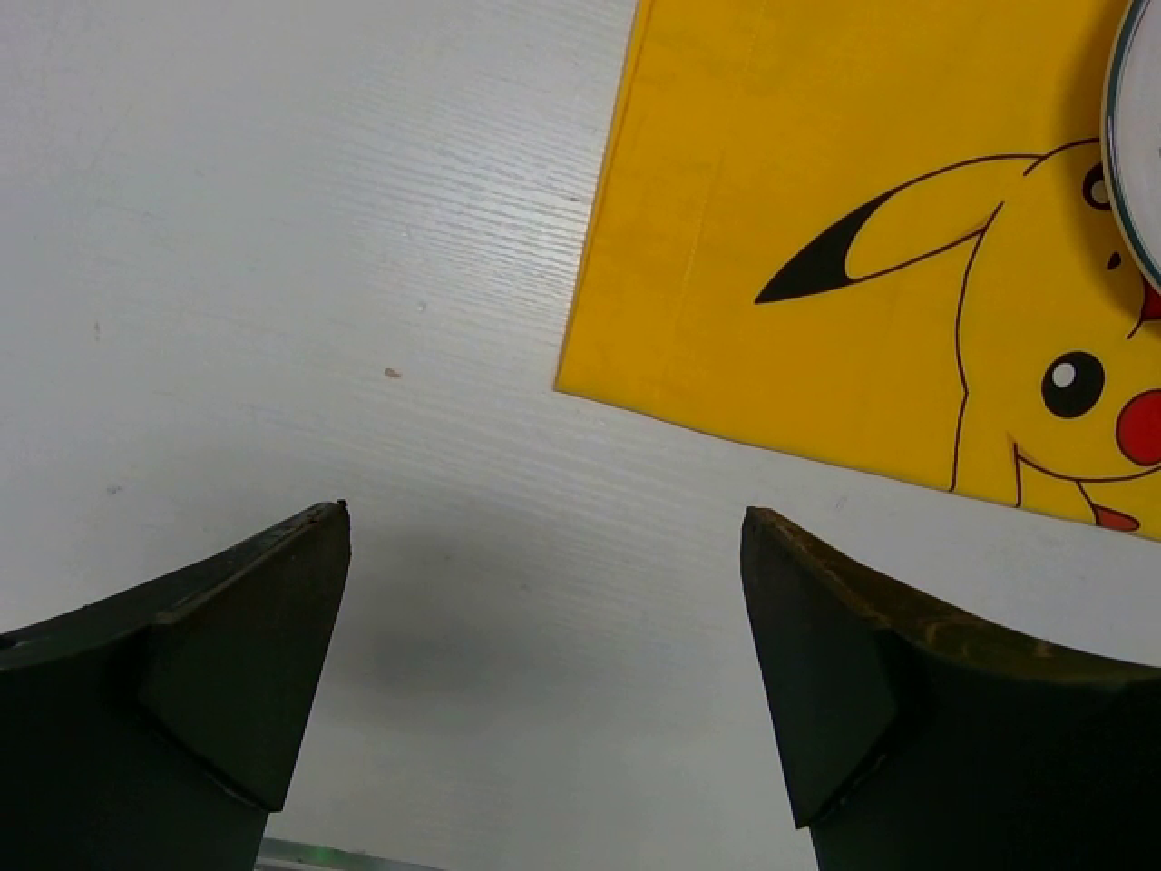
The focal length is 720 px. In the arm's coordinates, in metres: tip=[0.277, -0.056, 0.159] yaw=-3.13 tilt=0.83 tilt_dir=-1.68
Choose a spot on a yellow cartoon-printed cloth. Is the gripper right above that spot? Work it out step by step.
Yellow cartoon-printed cloth: at (857, 258)
Where the gripper would land: (509, 461)
Offset right in the image ≈ 0.145 m
Offset up in the image ≈ 0.084 m
Image right, in the arm's axes = (cos(yaw), sin(yaw)) = (cos(-3.13), sin(-3.13)) = (-1.000, -0.012)
Image up, in the arm's axes = (-sin(yaw), cos(yaw)) = (0.012, -1.000)
Move = offset right * image right + offset up * image up = 0.145 * (-1.000, -0.012) + 0.084 * (0.012, -1.000) = (-0.144, -0.086) m
Goal = tip + move = (0.277, -0.056) + (-0.144, -0.086) = (0.133, -0.142) m
Distance to move = sqrt((-0.144)^2 + (-0.086)^2) = 0.168 m
Lined up (within 0.02 m)? 0.168 >= 0.02, so no
